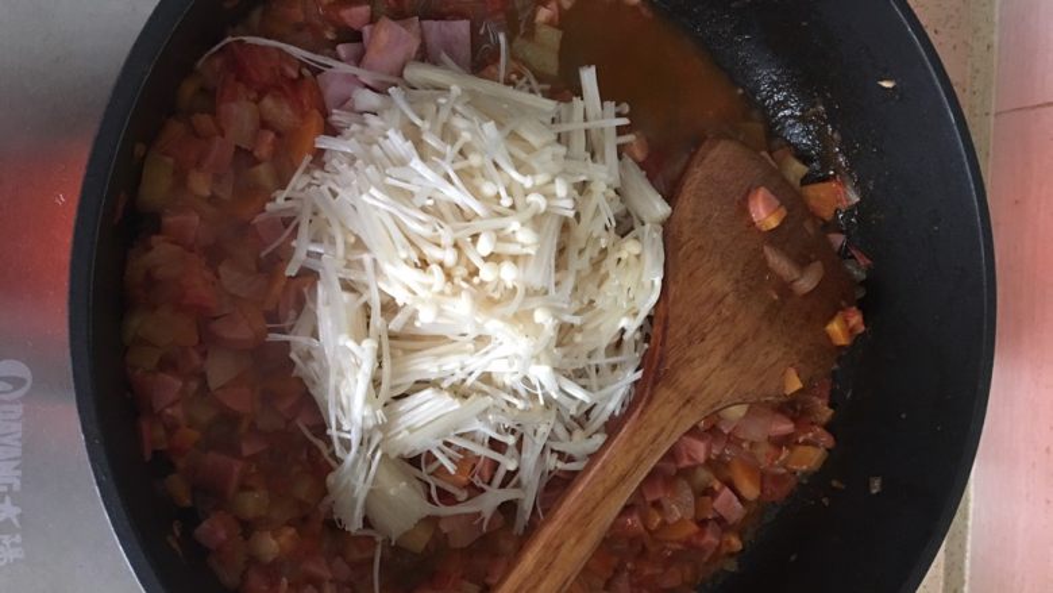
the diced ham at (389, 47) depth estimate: 47.2 centimeters
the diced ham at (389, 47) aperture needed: 1.7 centimeters
